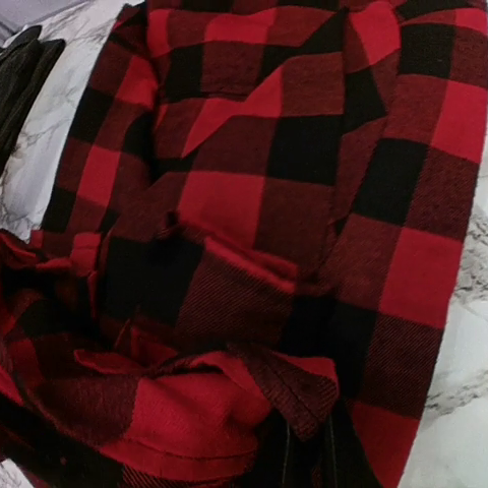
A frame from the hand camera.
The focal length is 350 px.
The approach depth from the fingertips to the plaid shirt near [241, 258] is about 4.6 centimetres.
The left/right displacement of the cloth near [13, 73] relative to the tool tip is 30.6 centimetres left.
In the eye-in-hand camera, the up/down gap between the gripper's aim and the plaid shirt is 2.8 centimetres up.
Compared with the fingertips, the plaid shirt sits off to the side by 2.0 centimetres left.
For pointing at the cloth near [13, 73], the required shift in the wrist image is up.
The estimated depth of the cloth near [13, 73] from the camera is 26.4 centimetres.
